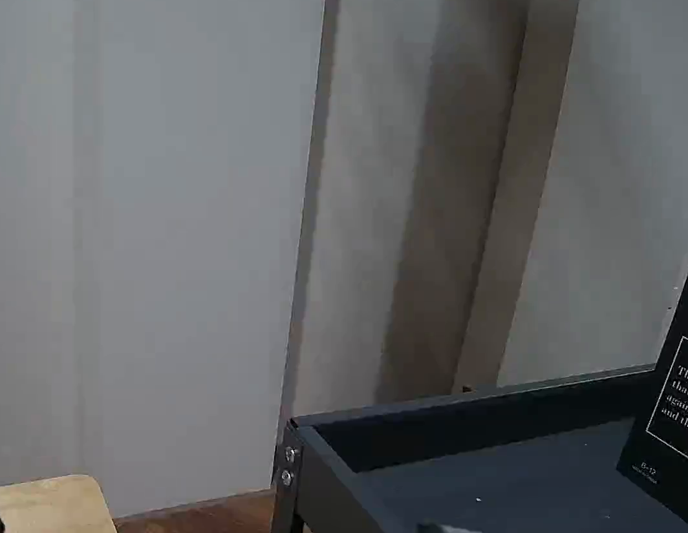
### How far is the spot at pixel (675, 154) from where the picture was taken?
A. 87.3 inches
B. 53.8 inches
A.

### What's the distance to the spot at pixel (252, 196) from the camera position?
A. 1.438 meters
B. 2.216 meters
A.

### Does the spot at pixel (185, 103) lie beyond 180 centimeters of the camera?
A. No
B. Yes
A.

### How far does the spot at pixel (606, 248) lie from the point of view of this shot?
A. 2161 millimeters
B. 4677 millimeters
A.

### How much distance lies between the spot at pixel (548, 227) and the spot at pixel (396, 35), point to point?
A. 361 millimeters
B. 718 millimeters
B.

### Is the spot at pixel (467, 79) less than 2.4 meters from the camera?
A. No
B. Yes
B.

